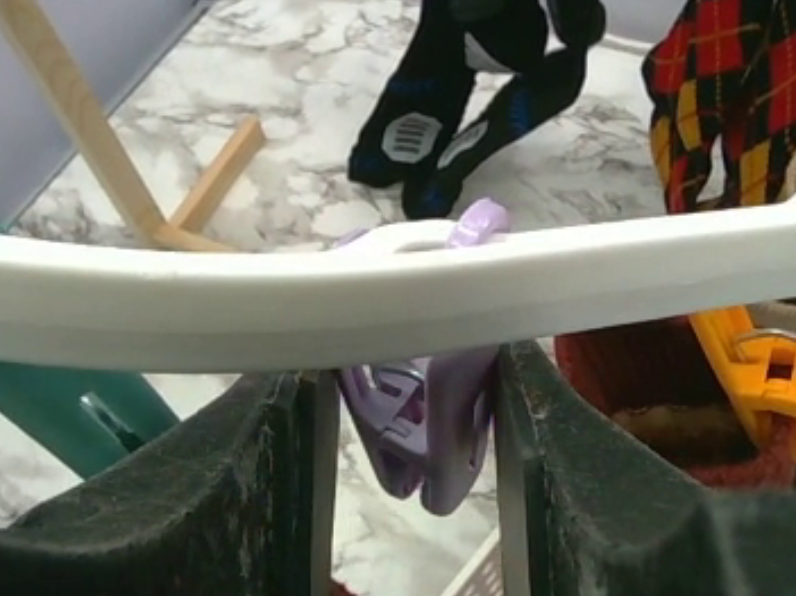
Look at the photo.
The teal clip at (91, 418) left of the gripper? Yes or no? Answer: Yes
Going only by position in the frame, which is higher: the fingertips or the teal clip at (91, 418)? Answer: The fingertips
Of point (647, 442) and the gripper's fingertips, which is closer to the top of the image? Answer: The gripper's fingertips
